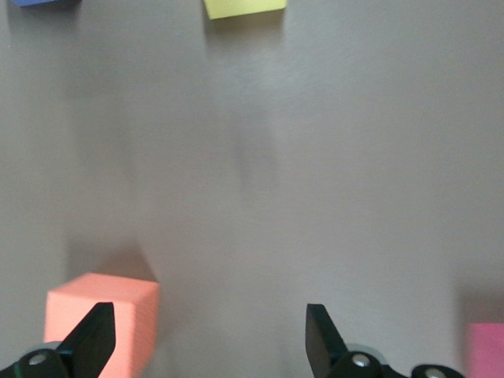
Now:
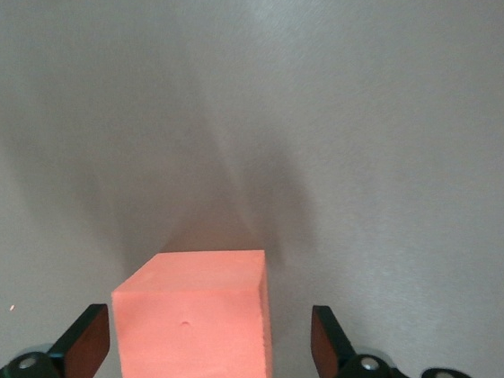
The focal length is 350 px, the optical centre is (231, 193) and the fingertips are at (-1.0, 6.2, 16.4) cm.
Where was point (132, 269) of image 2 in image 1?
[71, 281]
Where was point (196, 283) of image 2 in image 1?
[101, 295]
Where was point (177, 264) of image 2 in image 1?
[96, 282]
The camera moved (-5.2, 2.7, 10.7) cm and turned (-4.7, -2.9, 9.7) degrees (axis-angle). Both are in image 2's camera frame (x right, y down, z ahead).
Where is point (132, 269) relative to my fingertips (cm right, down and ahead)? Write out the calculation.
Match in image 1: (71, 281)
Lens distortion: small, but the shift is too small to rely on once the turn is undone
Estimated depth ≈ 20.6 cm
Right of the camera = (x - centre x) * depth / focal length = (132 - 231) * 20.6 / 350 = -5.8 cm
Down from the camera = (y - centre y) * depth / focal length = (269 - 193) * 20.6 / 350 = 4.5 cm
Offset = (right, down, depth) - fingertips = (-5.8, 4.5, 20.6) - (-1.0, 6.2, 16.4) = (-4.8, -1.7, 4.2) cm
Between the fingers? no
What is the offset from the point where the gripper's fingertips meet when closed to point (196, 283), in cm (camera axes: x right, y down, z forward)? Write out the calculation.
Match in image 1: (101, 295)
Lens distortion: small
With the camera's turn undone = (101, 295) rotated by (4.7, 2.9, -9.7) degrees = (139, 281)
Disparity in x = 139 - 196 = -57 px
Pixels from centre = 139 - 231 = -92 px
Depth = (focal length * move right - pixels from centre * move ahead) / disparity = (350 * (-5.2) - (-92) * 10.7) / (-57) = (-1820 - (-984.4)) / (-57) = -835.6 / (-57) = 14.7 cm
Right of the camera = (x - centre x) * depth / focal length = (196 - 231) * 14.7 / 350 = -1.5 cm
Down from the camera = (y - centre y) * depth / focal length = (283 - 193) * 14.7 / 350 = 3.8 cm
Offset = (right, down, depth) - fingertips = (-1.5, 3.8, 14.7) - (-1.0, 6.2, 16.4) = (-0.5, -2.4, -1.7) cm
Between the fingers? no
